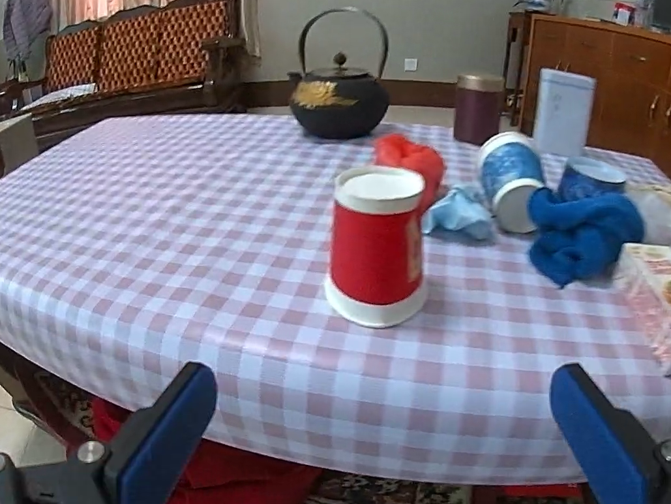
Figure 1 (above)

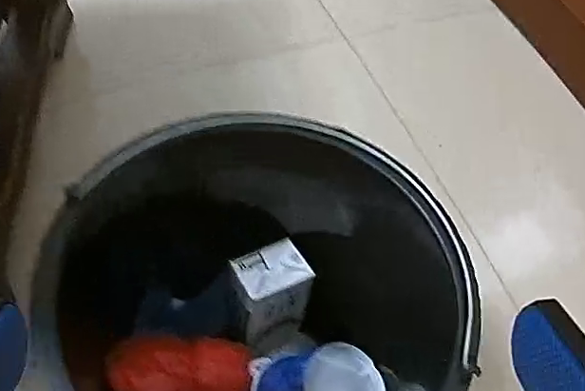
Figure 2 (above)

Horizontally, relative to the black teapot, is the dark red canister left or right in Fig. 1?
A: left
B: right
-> B
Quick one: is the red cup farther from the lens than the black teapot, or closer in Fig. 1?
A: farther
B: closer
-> B
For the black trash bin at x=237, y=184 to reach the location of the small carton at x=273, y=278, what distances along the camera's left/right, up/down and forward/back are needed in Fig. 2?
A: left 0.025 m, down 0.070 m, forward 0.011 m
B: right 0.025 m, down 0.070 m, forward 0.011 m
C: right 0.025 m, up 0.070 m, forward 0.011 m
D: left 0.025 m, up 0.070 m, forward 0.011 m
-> B
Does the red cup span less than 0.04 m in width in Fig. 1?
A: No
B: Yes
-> A
